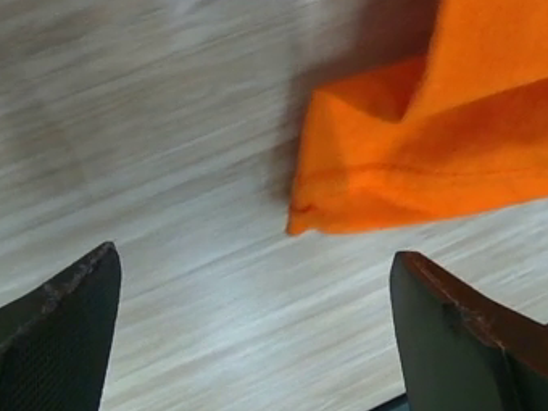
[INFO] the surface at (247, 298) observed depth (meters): 0.192
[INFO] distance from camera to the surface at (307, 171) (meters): 0.168
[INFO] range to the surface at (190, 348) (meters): 0.195
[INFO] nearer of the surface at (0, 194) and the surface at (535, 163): surface at (0, 194)
